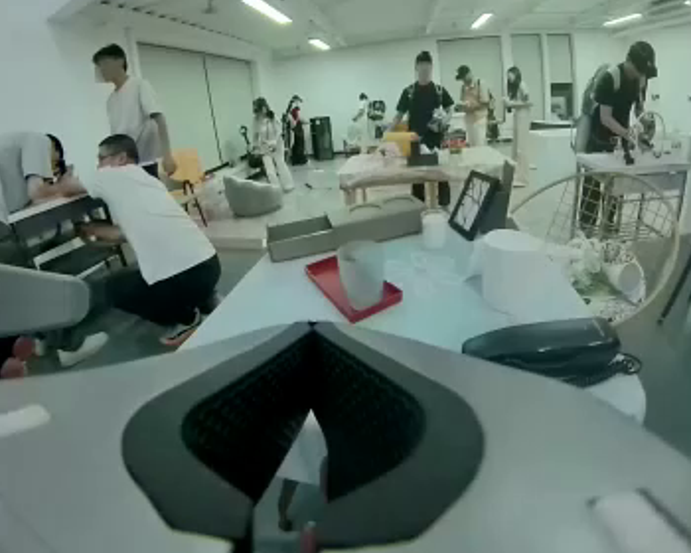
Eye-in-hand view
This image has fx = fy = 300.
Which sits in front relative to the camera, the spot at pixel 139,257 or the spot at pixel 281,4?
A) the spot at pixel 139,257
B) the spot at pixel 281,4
A

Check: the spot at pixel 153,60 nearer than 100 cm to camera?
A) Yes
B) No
B

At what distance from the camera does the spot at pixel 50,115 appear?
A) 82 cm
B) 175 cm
B

